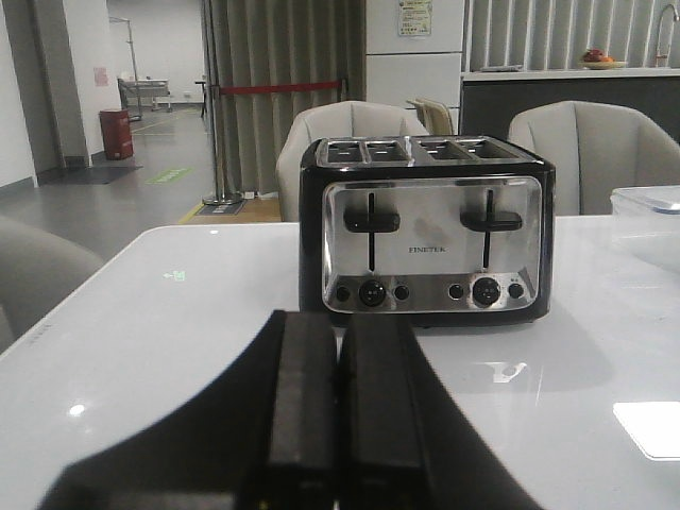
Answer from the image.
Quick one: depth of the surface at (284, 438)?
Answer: Roughly 75 millimetres.
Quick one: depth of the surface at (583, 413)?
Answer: Roughly 415 millimetres.
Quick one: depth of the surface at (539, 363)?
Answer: Roughly 484 millimetres.
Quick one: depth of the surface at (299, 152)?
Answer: Roughly 1472 millimetres.
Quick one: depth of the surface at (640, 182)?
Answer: Roughly 1343 millimetres.
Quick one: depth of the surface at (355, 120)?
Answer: Roughly 1575 millimetres.
